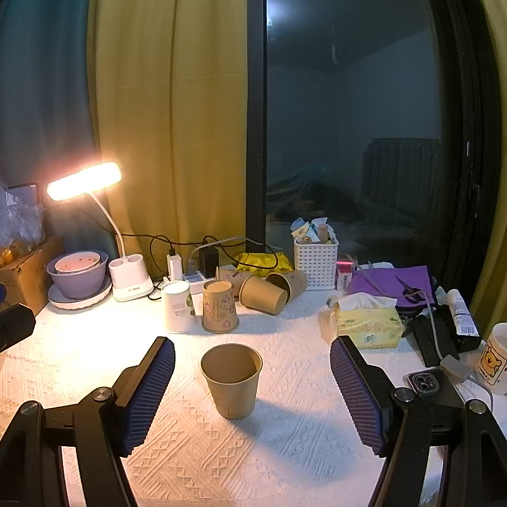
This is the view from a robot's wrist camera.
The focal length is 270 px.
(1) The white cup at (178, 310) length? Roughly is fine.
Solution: 4 inches
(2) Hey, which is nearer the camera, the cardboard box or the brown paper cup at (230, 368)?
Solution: the brown paper cup
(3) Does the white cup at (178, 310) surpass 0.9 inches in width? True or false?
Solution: true
